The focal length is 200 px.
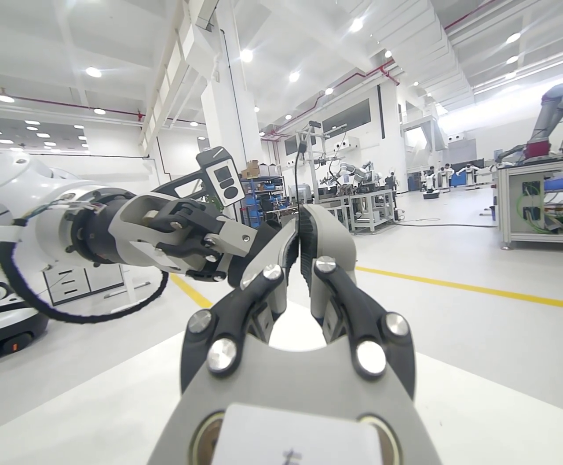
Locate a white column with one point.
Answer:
(229, 110)

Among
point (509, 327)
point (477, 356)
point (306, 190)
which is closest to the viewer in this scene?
point (477, 356)

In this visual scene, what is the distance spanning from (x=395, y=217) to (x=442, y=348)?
391.2cm

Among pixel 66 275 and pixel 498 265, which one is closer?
pixel 498 265

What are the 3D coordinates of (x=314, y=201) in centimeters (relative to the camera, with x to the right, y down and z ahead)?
(39.0, -41.6, 487.2)

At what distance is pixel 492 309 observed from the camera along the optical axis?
1425mm

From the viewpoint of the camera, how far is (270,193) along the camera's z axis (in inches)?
219.72

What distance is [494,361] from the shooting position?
3.397 ft

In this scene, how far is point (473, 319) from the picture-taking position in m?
1.36

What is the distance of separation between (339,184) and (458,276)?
3139 millimetres

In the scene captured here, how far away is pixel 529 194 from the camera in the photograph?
2.09 meters

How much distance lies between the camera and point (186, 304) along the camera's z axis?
2148 millimetres

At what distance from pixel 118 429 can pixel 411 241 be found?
352.8 cm

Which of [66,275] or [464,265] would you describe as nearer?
[464,265]

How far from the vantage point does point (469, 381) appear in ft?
0.93

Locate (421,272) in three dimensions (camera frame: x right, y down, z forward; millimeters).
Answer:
(1310, 583, 2076)

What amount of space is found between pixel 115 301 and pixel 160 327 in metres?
1.22

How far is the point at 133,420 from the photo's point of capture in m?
0.29
